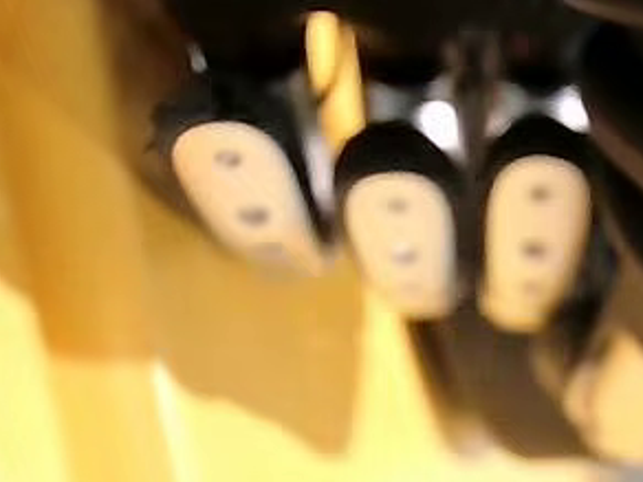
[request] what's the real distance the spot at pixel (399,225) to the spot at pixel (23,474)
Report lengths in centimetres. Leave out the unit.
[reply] 6.2
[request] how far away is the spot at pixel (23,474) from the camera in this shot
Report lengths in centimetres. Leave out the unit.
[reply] 9.4
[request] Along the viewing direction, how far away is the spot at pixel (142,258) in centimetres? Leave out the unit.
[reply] 10.1
